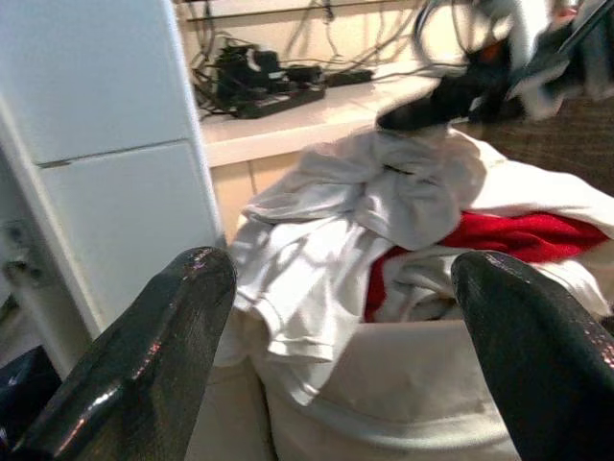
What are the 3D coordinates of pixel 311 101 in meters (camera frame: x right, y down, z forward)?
(0.005, -0.280, 0.816)

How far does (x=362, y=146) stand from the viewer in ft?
1.083

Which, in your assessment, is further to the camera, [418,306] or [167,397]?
[418,306]

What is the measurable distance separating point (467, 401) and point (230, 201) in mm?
448

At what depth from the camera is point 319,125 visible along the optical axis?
616mm

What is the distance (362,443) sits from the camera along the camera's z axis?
32.4cm

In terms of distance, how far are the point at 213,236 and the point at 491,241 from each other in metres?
0.259

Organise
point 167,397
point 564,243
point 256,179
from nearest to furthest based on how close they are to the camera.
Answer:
point 167,397
point 564,243
point 256,179

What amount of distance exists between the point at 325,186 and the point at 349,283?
90 mm

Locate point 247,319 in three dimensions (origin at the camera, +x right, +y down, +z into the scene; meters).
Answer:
(-0.045, 0.062, 0.284)

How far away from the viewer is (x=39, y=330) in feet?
1.138

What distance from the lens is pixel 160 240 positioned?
36.8cm

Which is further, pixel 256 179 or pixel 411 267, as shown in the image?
pixel 256 179

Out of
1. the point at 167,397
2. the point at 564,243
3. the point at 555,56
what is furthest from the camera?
the point at 564,243

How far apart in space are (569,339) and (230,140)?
55.9 centimetres

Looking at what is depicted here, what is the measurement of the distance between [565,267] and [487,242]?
0.226 feet

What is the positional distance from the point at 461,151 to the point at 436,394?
0.194 meters

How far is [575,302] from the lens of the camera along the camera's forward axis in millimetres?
71

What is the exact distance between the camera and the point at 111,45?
0.291m

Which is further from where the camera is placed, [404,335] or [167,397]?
[404,335]

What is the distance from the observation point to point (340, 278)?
28.1cm

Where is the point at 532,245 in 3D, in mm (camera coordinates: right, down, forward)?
(191, 9, 329)

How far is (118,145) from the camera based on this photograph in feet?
1.054
